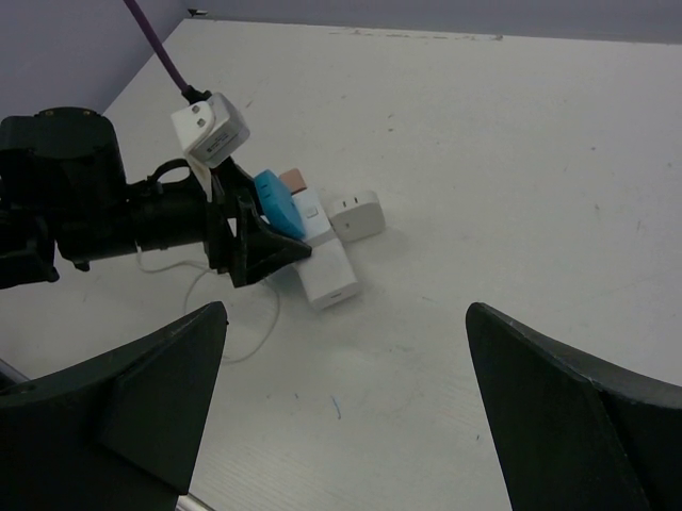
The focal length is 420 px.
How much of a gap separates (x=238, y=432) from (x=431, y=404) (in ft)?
0.652

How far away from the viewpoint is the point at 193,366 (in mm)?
119

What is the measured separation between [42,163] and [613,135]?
0.548 metres

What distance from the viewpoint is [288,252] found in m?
0.404

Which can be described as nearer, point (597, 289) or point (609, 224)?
point (597, 289)

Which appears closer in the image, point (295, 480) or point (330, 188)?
point (295, 480)

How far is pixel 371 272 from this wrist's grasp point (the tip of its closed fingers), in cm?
32.6

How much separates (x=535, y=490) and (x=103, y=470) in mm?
91

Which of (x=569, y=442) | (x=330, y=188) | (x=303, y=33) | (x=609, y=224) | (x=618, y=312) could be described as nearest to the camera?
(x=569, y=442)

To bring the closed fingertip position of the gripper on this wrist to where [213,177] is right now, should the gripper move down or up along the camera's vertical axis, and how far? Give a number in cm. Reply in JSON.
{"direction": "up", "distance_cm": 8.4}

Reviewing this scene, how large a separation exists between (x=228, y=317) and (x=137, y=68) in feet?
2.086

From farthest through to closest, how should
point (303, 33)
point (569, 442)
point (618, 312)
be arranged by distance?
point (303, 33)
point (618, 312)
point (569, 442)

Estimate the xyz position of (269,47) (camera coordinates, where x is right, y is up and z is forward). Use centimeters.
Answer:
(-14.2, 38.0, 73.5)

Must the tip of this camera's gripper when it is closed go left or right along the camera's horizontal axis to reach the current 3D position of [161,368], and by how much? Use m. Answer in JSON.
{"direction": "left", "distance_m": 0.044}

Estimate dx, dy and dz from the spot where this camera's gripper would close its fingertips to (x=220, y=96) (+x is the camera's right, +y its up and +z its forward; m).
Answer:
(-0.094, 0.140, 0.156)

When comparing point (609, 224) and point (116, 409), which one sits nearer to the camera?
point (116, 409)

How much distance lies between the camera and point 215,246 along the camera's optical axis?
36.1 centimetres

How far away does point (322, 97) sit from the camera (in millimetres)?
636

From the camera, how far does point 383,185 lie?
52.7cm

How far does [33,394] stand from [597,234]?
1.553 ft

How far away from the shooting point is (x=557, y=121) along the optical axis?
50.4 centimetres

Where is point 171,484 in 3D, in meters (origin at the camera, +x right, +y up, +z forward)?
(-0.045, -0.056, 0.104)

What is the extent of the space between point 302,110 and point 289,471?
490mm

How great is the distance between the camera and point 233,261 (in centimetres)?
36.5

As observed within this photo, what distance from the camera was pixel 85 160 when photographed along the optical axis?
27.6 centimetres

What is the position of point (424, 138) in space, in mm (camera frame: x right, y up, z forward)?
(98, 161, 545)

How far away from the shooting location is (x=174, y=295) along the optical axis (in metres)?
0.532
